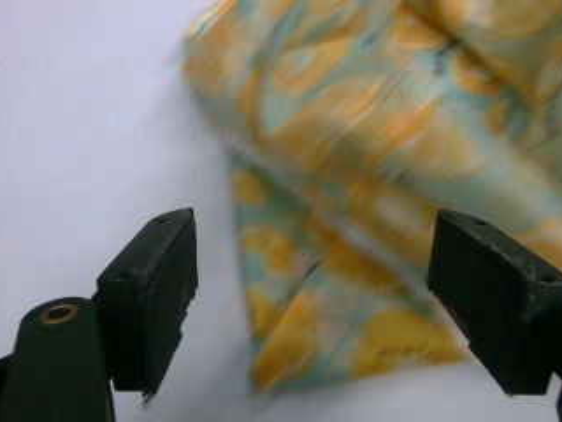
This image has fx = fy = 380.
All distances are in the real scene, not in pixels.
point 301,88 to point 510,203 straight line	78 mm
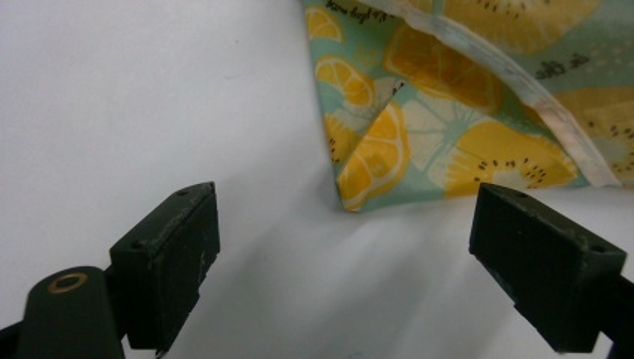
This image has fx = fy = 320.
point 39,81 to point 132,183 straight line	73 mm
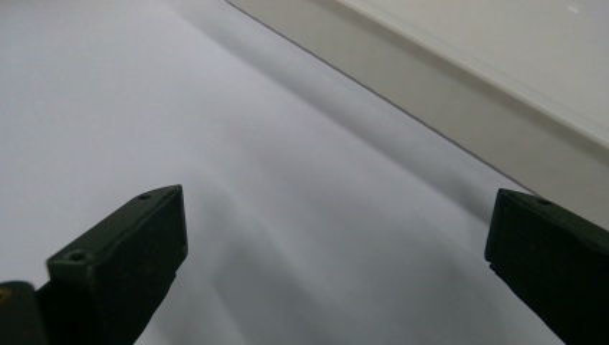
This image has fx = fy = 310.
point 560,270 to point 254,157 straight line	95 mm
